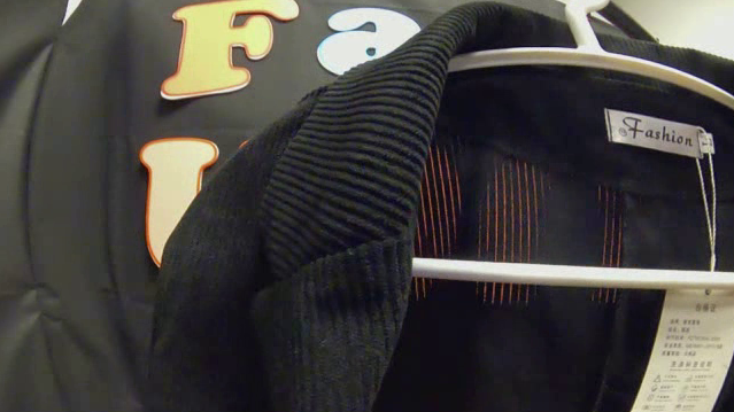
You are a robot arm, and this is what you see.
**Question:** Estimate how far from the lens pixel (388, 296) is. Give it in m.
**Answer:** approximately 0.094 m

**Question:** Estimate how far from the lens pixel (391, 208) is. Give it in m.
**Answer:** approximately 0.095 m

**Question:** Estimate how far from the lens pixel (103, 134) is. Give it in m.
**Answer:** approximately 0.700 m

**Question:** Estimate how far from the lens pixel (78, 65) is. Give it in m.
**Answer:** approximately 0.666 m

